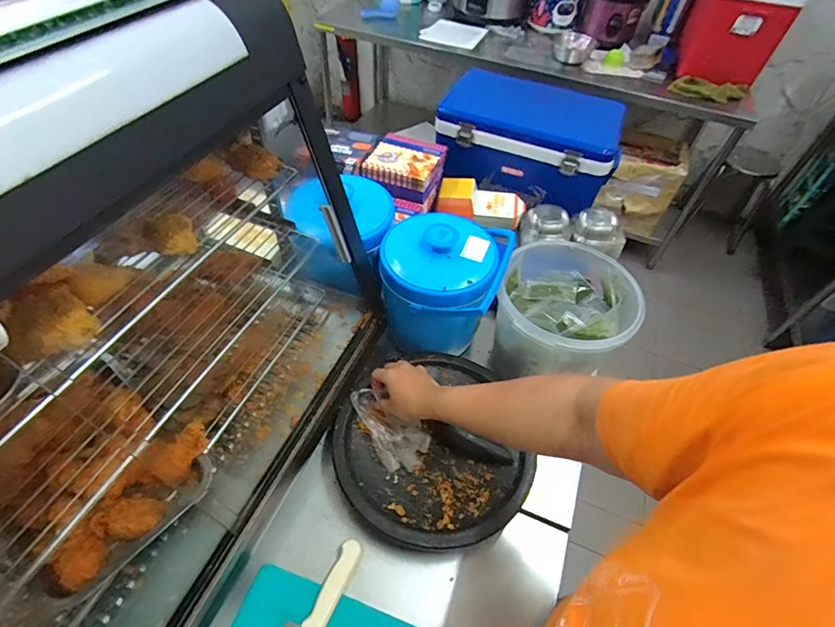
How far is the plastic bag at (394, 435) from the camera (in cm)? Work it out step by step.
Opposite edges: (358, 389), (412, 469)
Real span ≈ 17.0 cm
Span in pixels = √((412 − 358)² + (469 − 389)²) = 97 px
Focal length ≈ 440 px
Distance from the camera = focal length × real span ÷ span in pixels = 440 × 17.0 ÷ 97 = 77.1 cm
